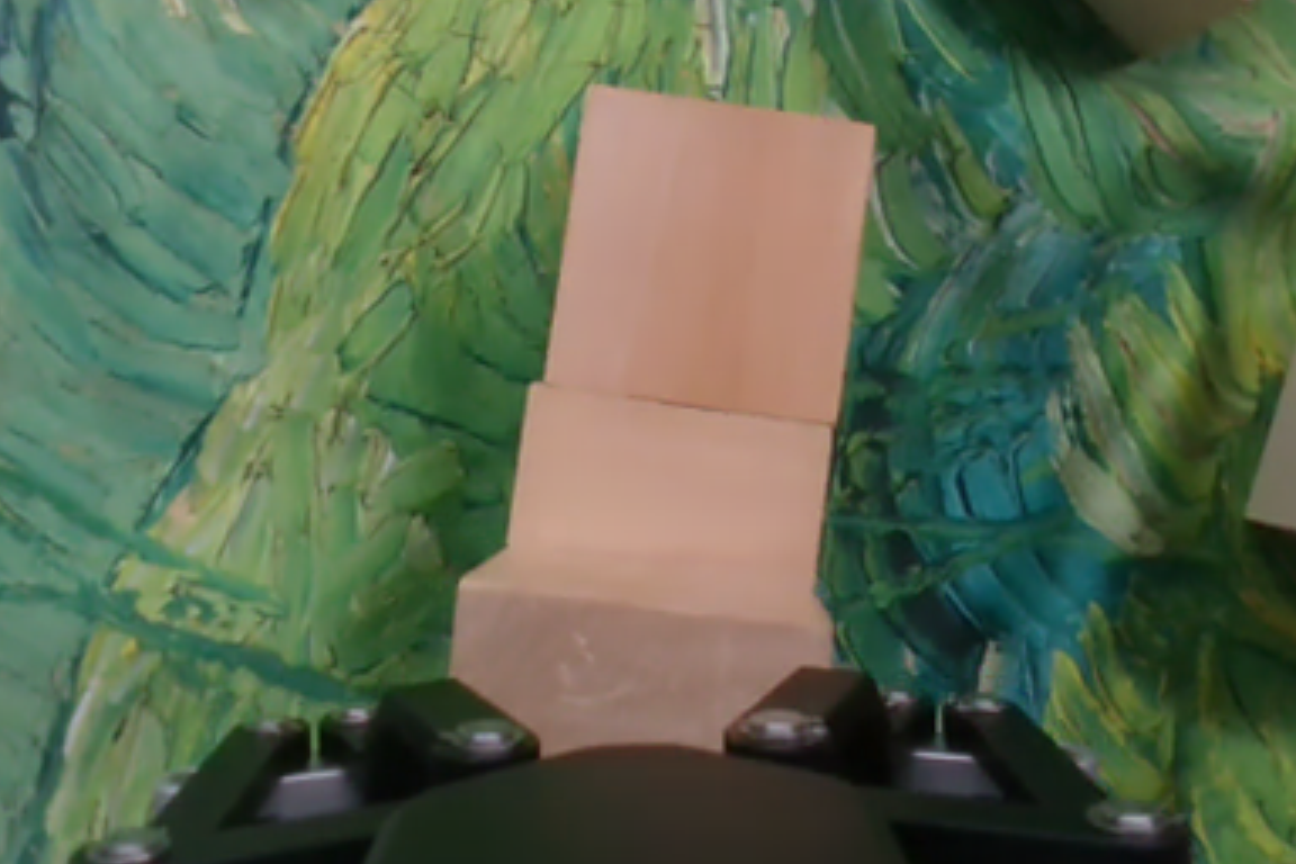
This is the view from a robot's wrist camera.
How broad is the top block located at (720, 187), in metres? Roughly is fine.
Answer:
0.06 metres.
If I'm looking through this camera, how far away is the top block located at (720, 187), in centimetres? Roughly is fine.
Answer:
30 centimetres.
